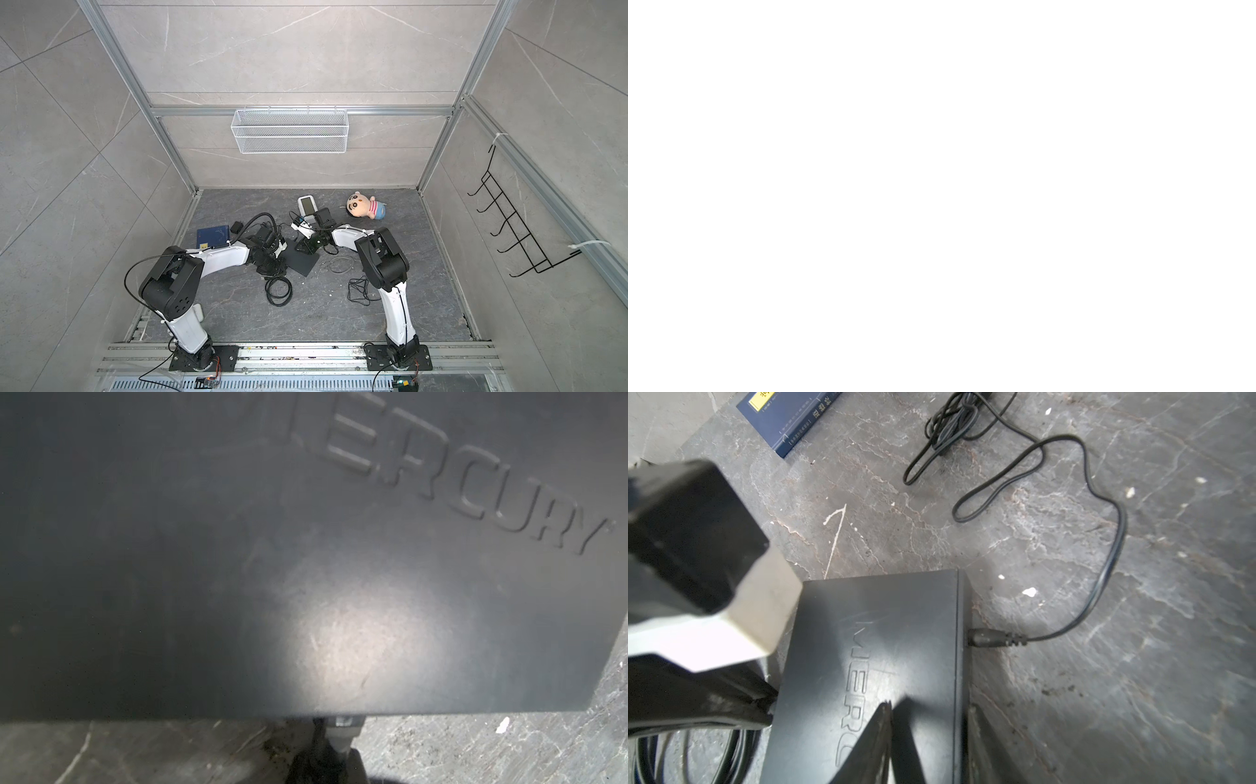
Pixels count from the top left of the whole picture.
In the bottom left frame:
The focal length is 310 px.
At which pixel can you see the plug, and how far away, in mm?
(342,732), 81 mm

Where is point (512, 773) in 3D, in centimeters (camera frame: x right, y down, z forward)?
(9.3, 8.1, 14.2)

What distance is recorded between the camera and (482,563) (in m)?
0.073

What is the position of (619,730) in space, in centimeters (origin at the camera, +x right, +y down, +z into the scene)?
(17.8, 7.7, 17.4)

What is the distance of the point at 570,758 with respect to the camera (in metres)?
0.159

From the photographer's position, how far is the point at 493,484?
0.222 ft

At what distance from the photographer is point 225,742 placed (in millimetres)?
84

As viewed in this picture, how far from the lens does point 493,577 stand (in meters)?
0.075

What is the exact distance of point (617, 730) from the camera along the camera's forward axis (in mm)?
173

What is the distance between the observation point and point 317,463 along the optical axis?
5.6 centimetres

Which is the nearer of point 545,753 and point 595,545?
point 595,545

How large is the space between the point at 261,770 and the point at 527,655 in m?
0.083

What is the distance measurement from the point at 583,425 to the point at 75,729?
0.430 ft

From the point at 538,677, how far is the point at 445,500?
65mm

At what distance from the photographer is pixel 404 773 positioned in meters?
0.114

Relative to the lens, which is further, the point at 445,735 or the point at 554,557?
the point at 445,735

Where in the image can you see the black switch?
(217, 546)

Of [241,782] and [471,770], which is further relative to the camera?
[471,770]

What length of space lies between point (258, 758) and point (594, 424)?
4.57 inches
